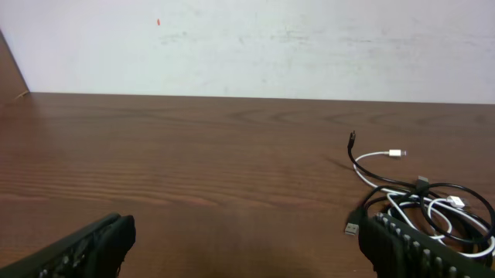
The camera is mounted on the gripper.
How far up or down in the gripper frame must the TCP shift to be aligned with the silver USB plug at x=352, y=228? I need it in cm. down: 15.2
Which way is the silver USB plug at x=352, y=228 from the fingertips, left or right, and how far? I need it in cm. right: 12.1
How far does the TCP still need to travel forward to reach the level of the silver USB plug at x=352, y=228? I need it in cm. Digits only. 14.7
